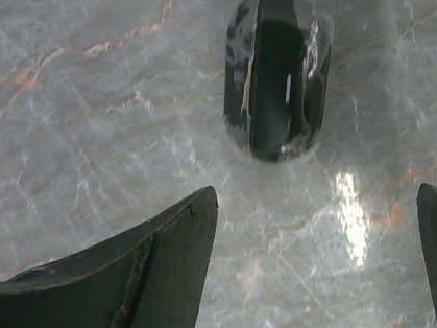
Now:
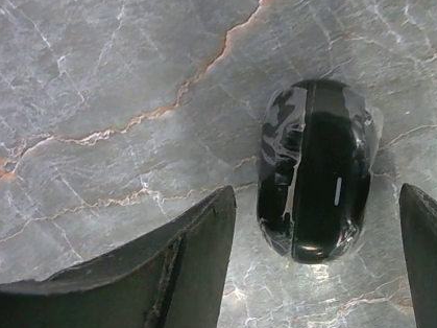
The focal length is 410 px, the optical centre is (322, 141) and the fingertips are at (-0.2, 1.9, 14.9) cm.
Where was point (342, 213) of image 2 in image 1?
[293, 110]
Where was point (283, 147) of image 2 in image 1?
[239, 46]
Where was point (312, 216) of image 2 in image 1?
[267, 112]
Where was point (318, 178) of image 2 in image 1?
[270, 75]
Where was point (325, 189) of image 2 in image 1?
[278, 85]
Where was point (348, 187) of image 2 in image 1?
[298, 85]
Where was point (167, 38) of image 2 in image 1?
out of view
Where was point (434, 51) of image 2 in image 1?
out of view
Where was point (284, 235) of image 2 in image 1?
[242, 129]
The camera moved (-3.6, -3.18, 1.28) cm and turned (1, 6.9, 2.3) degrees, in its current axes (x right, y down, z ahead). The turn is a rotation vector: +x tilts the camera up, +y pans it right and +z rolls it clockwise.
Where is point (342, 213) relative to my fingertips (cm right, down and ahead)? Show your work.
Same point in image 1: (293, 110)
Lens distortion: small
Corrected for the turn = (293, 110) rotated by (-1, -6.9, -2.3) degrees = (242, 119)
Parallax in x = 242 − 342 = -100 px
Pixels from centre = 242 − 322 = -80 px
Depth = (focal length × move right − pixels from centre × move ahead) / parallax = (410 × (-3.6) − (-80) × 1.28) / (-100) = (-1476 − (-102.4)) / (-100) = -1373.6 / (-100) = 13.7 cm
Right of the camera = (x − centre x) × depth / focal length = (342 − 322) × 13.7 / 410 = 0.7 cm
Down from the camera = (y − centre y) × depth / focal length = (213 − 141) × 13.7 / 410 = 2.4 cm
Offset = (right, down, depth) − fingertips = (0.7, 2.4, 13.7) − (-0.2, 1.9, 14.9) = (0.9, 0.5, -1.2) cm
Between the fingers? yes
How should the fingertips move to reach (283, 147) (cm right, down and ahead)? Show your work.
Same point in image 1: (239, 46)
Lens distortion: small
Corrected for the turn = (239, 46) rotated by (-1, -6.9, -2.3) degrees = (183, 55)
Parallax in x = 183 − 283 = -100 px
Pixels from centre = 183 − 322 = -139 px
Depth = (focal length × move right − pixels from centre × move ahead) / parallax = (410 × (-3.6) − (-139) × 1.28) / (-100) = (-1476 − (-177.92)) / (-100) = -1298.08 / (-100) = 13.0 cm
Right of the camera = (x − centre x) × depth / focal length = (283 − 322) × 13.0 / 410 = -1.2 cm
Down from the camera = (y − centre y) × depth / focal length = (147 − 141) × 13.0 / 410 = 0.2 cm
Offset = (right, down, depth) − fingertips = (-1.2, 0.2, 13.0) − (-0.2, 1.9, 14.9) = (-1.0, -1.7, -1.9) cm
Between the fingers? no
